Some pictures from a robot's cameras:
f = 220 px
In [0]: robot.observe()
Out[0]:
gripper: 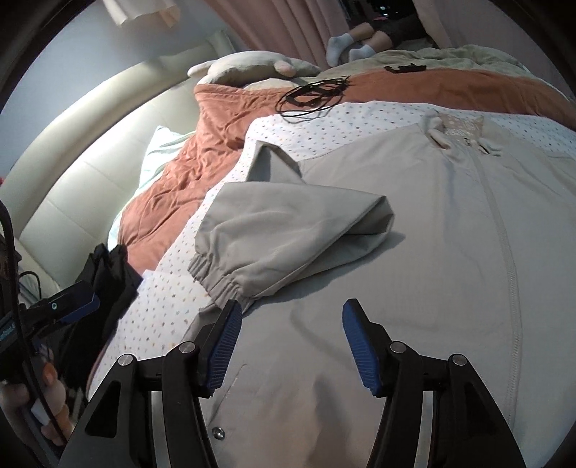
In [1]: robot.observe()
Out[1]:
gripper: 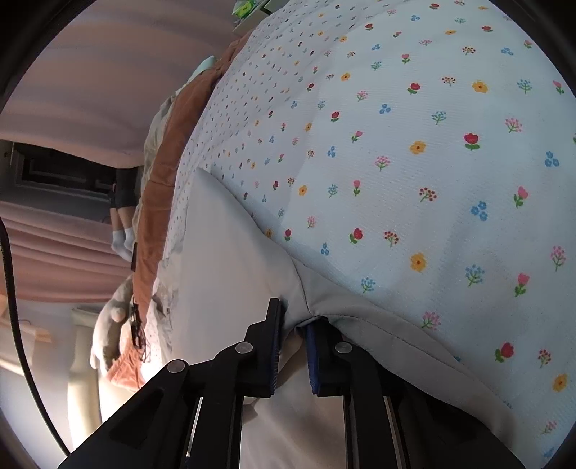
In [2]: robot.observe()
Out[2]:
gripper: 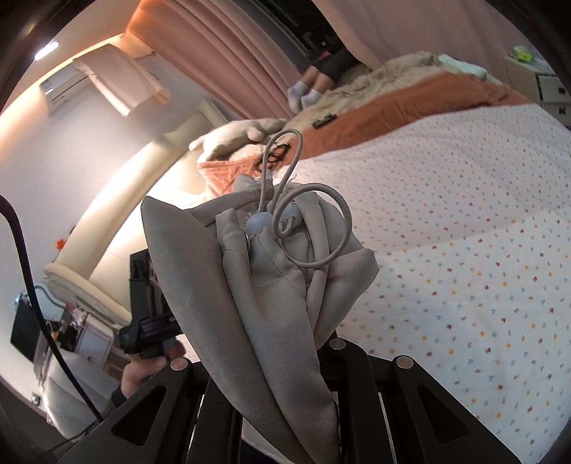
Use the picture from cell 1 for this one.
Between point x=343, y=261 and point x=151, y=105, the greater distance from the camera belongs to point x=151, y=105.
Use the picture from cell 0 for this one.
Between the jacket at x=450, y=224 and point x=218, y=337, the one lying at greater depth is the jacket at x=450, y=224.
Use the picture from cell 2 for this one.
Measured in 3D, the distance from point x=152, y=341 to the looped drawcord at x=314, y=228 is 26.1cm.
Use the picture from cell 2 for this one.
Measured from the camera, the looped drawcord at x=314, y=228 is 9.6cm away.
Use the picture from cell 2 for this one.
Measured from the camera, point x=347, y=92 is 91.6cm away.
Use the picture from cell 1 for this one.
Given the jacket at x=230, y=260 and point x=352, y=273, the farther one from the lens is the jacket at x=230, y=260.
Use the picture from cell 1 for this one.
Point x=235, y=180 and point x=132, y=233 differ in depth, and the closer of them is point x=235, y=180.
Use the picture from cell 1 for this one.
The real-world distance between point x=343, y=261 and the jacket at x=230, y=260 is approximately 10.7cm.
